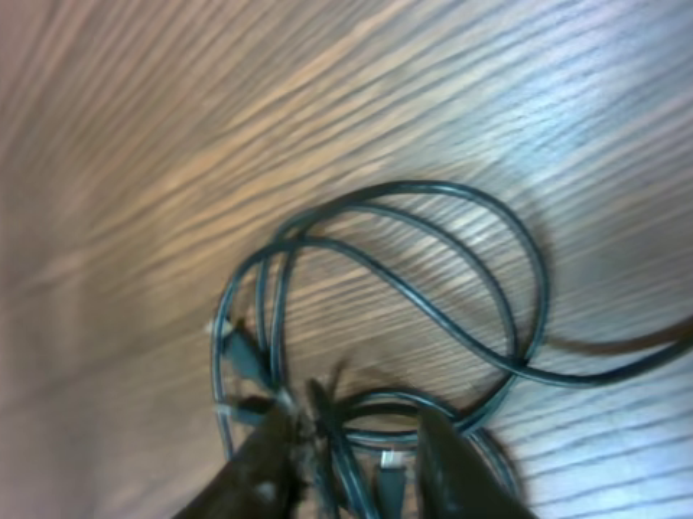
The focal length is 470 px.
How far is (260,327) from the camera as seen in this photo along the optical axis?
0.25 metres

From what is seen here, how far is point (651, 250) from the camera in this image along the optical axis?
0.16m

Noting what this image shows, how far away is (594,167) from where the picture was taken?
16.1cm

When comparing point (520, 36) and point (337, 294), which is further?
point (337, 294)

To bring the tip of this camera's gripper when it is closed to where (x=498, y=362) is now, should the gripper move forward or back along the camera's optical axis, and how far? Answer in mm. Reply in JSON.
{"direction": "forward", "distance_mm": 93}

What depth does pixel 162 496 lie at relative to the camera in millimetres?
321

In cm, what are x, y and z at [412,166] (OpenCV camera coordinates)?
(2.7, -3.8, 19.2)

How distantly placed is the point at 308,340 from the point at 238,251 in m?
0.06

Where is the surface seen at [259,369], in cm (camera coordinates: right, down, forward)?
(-4.5, 5.8, 24.7)

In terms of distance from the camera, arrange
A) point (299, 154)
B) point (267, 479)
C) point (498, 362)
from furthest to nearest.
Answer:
point (299, 154) → point (498, 362) → point (267, 479)

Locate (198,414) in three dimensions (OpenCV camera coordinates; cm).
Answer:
(-8.9, 9.3, 28.5)

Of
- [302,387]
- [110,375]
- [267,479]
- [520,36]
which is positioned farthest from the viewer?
[110,375]

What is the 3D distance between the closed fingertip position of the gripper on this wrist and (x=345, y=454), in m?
0.14

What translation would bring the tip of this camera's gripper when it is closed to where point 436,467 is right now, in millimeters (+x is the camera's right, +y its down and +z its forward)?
(11, 1, -17)

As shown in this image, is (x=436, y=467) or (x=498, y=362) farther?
(x=498, y=362)

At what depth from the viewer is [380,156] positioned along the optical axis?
0.20 meters

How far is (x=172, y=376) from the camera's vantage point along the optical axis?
0.29 m

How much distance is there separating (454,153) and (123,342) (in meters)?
0.24

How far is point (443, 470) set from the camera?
0.07 m

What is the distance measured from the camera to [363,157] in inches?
7.93

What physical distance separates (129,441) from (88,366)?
0.06 metres

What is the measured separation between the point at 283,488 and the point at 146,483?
0.30 meters

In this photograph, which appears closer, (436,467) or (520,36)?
(436,467)

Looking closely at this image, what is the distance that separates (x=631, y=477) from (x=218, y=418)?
21.2 cm

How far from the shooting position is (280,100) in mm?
214

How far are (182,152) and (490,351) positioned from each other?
182mm

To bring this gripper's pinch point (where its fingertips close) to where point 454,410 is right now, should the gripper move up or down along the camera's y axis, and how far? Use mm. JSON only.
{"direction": "down", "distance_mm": 33}
